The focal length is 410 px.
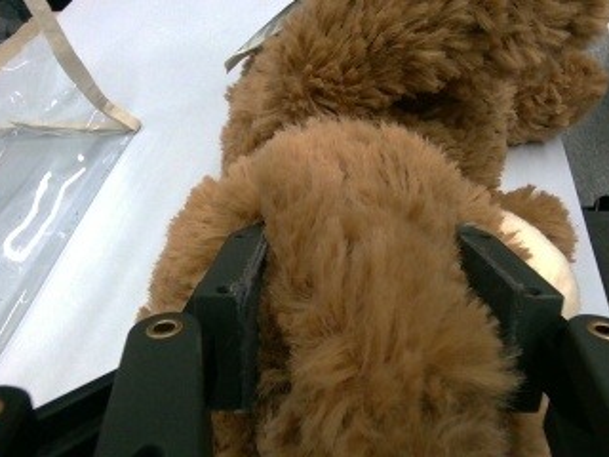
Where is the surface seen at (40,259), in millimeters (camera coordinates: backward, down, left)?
(-263, 20, 164)

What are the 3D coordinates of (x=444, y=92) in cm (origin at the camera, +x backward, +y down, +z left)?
(-17.5, -5.9, -6.0)

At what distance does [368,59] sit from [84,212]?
216mm

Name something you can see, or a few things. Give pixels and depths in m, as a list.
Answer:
- brown fur (366,277): 0.079 m

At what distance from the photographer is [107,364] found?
0.696ft

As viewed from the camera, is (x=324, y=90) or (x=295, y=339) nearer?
(x=295, y=339)

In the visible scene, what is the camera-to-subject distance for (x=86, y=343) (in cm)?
22.2

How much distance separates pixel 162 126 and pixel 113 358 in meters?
0.182

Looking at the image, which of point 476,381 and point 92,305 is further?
point 92,305

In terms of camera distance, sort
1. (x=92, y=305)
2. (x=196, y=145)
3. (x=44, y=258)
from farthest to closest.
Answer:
(x=196, y=145) > (x=44, y=258) > (x=92, y=305)

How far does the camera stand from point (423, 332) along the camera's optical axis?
7.1 centimetres

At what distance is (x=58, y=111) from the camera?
1.173ft

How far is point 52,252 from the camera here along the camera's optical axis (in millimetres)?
265

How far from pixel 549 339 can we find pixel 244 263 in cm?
5.6

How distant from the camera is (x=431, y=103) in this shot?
0.582ft

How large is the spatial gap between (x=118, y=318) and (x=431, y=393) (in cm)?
20.2

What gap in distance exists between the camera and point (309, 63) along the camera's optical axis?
0.164 meters

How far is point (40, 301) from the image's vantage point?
24.4 cm
